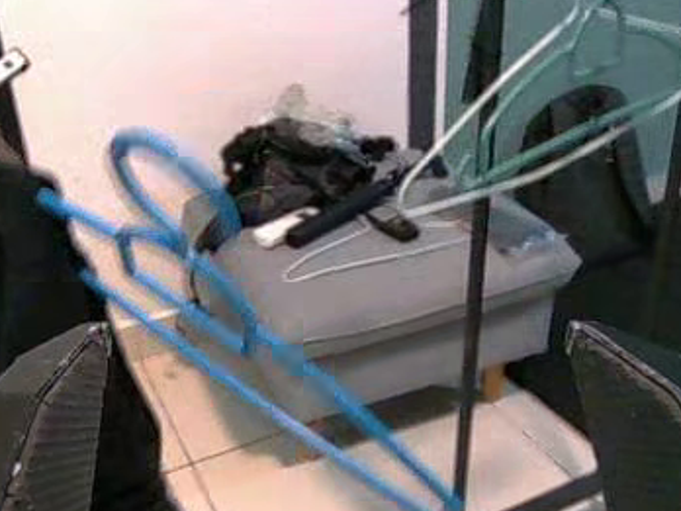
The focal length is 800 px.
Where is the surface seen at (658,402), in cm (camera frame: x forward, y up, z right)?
(9.2, -1.6, 3.5)

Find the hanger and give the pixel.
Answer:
(214, 349)

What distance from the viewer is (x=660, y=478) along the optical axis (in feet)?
0.29

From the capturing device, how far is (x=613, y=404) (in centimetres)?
10.3

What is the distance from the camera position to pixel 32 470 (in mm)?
78

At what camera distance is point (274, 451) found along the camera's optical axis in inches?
50.41

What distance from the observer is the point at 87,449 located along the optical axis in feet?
0.32

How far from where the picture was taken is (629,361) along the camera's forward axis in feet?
0.33

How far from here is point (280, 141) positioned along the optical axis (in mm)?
1254

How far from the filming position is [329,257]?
3.829 feet
